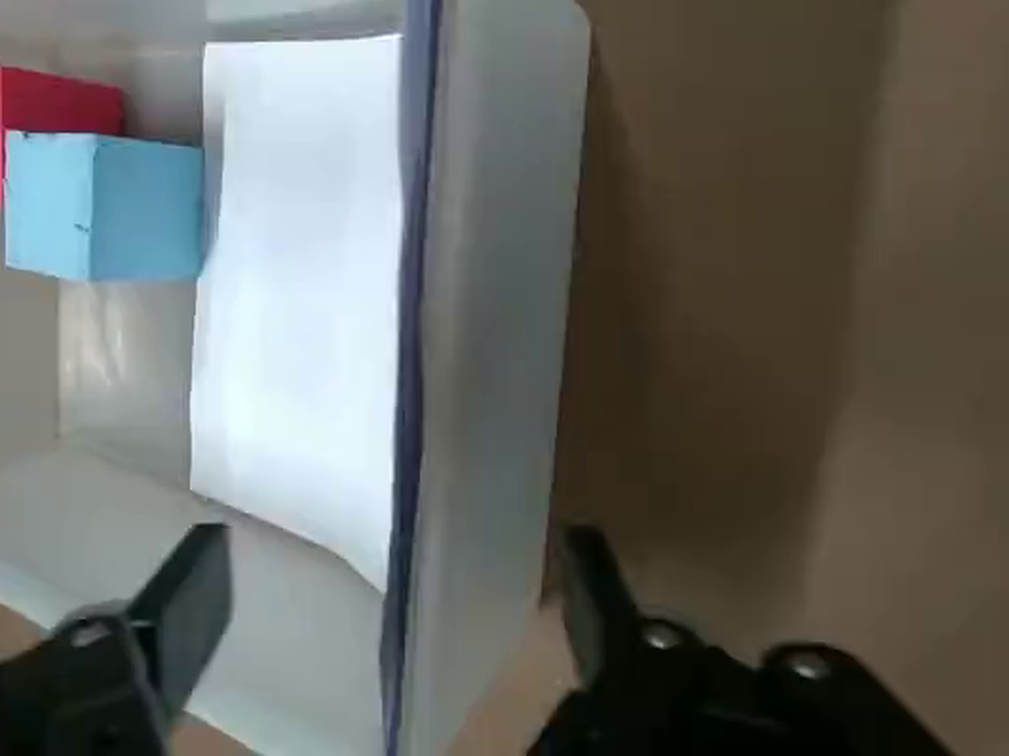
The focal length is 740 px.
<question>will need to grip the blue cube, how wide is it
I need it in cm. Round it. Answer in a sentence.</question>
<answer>The blue cube has a width of 6 centimetres.</answer>
